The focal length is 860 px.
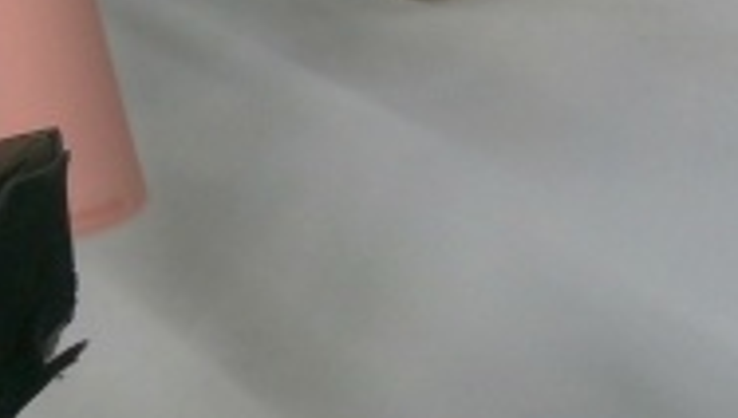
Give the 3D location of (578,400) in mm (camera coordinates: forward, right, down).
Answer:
(197, 47, 42)

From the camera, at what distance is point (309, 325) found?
215 mm

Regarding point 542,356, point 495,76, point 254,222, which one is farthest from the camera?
point 495,76

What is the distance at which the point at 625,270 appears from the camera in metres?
0.22

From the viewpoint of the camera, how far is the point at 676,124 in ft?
0.81

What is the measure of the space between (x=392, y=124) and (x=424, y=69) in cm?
2.5

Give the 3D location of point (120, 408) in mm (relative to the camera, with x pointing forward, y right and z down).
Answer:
(206, -59, 47)

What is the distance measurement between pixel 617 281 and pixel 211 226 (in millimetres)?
108

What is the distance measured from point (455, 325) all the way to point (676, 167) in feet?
0.26

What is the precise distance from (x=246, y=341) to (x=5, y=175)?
139 millimetres

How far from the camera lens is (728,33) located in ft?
0.88

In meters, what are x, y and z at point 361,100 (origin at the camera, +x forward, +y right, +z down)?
(0.264, -0.003, -0.034)

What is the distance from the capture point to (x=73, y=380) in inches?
8.32

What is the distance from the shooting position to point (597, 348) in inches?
8.05

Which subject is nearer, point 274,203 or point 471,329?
point 471,329

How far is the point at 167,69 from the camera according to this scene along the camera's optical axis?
0.28 metres

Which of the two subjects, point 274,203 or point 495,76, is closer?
point 274,203

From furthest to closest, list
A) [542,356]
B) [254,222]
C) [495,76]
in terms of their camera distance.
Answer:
[495,76] → [254,222] → [542,356]

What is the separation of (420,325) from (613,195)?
6.5 cm

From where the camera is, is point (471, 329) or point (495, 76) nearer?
point (471, 329)

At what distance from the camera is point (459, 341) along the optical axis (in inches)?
8.23

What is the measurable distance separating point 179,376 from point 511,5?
0.530 ft

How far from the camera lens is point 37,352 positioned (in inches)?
3.31
